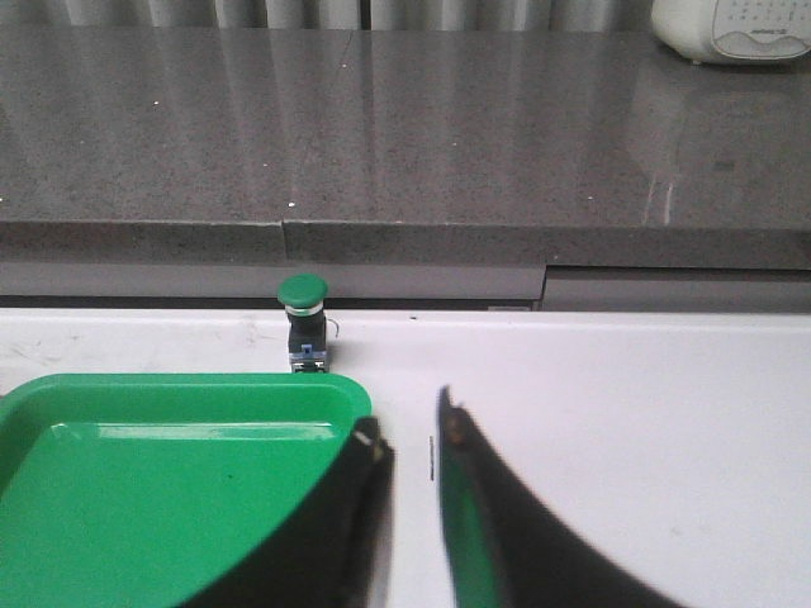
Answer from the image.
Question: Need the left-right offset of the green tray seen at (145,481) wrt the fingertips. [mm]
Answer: Approximately 174 mm to the left.

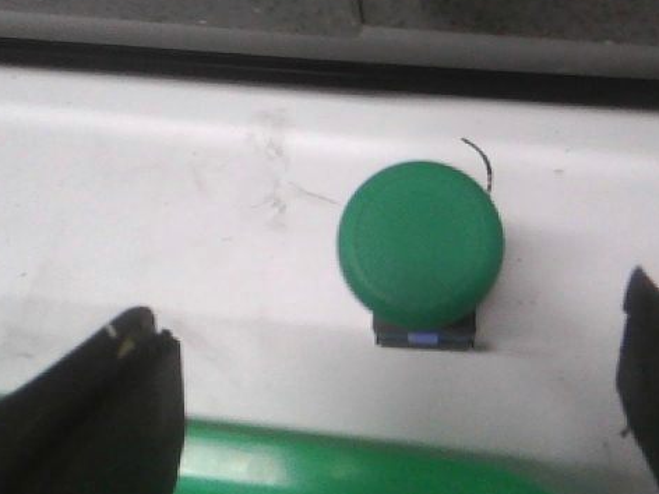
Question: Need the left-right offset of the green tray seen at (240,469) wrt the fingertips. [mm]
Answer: Approximately 40 mm to the left.

